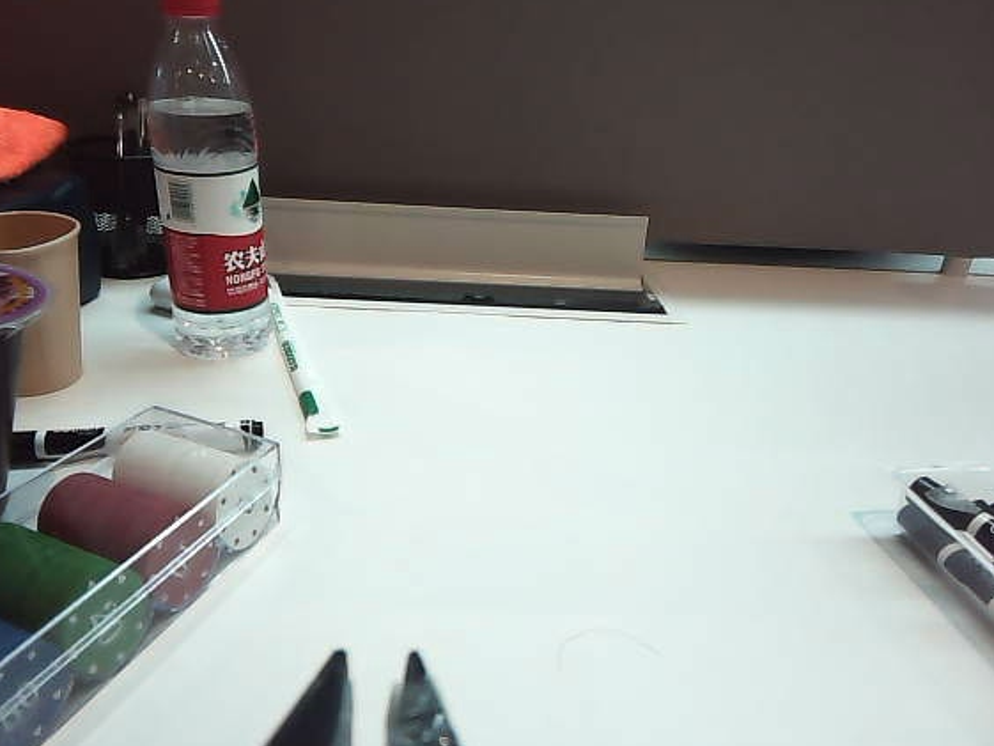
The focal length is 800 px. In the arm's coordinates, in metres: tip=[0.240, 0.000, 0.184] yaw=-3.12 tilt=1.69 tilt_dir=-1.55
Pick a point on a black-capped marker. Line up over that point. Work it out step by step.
Black-capped marker: pixel (54, 443)
Where the gripper would land: below the picture
Error right in the picture ≈ -0.194 m
Error up in the picture ≈ 0.291 m
Picture right, in the arm's axes = (cos(yaw), sin(yaw)) = (cos(-3.12), sin(-3.12)) = (-1.000, -0.022)
Picture up, in the arm's axes = (-sin(yaw), cos(yaw)) = (0.022, -1.000)
Move = error right · picture right + error up · picture up = -0.194 · (-1.000, -0.022) + 0.291 · (0.022, -1.000) = (0.200, -0.287) m
Target = tip + move = (0.240, 0.000) + (0.200, -0.287) = (0.440, -0.287) m
Distance to move = √(0.200² + (-0.287)²) = 0.350 m
Lined up before the move (within 0.02 m)? 0.350 ≥ 0.02, so no
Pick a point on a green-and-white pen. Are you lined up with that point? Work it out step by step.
Green-and-white pen: pixel (295, 369)
Where the gripper would land: below the picture
Error right in the picture ≈ -0.093 m
Error up in the picture ≈ 0.403 m
Picture right, in the arm's axes = (cos(yaw), sin(yaw)) = (cos(-3.12), sin(-3.12)) = (-1.000, -0.022)
Picture up, in the arm's axes = (-sin(yaw), cos(yaw)) = (0.022, -1.000)
Move = error right · picture right + error up · picture up = -0.093 · (-1.000, -0.022) + 0.403 · (0.022, -1.000) = (0.102, -0.401) m
Target = tip + move = (0.240, 0.000) + (0.102, -0.401) = (0.342, -0.401) m
Distance to move = √(0.102² + (-0.401)²) = 0.414 m
Lined up (within 0.02 m)? 0.414 ≥ 0.02, so no
